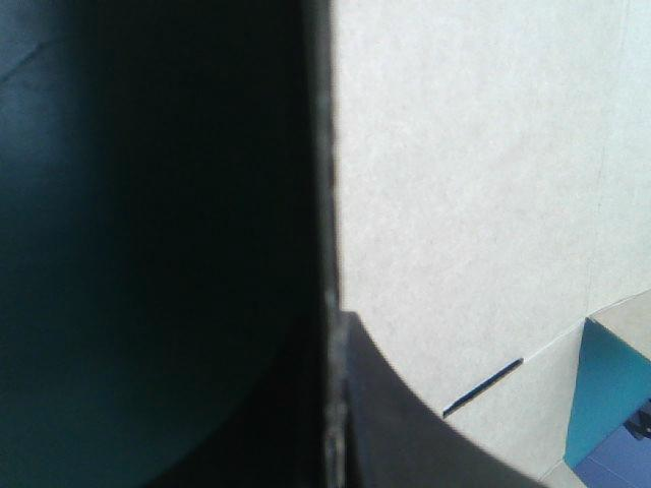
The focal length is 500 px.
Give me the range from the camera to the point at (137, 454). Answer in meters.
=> Approximately 0.157 m.
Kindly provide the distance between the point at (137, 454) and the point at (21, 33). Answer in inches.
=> Roughly 4.8 in.
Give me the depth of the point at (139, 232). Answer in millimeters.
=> Depth: 138 mm.
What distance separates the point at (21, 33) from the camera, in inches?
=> The depth is 4.4 in.
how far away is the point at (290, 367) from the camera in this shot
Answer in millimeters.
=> About 90 mm.
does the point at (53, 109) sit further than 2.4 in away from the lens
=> Yes
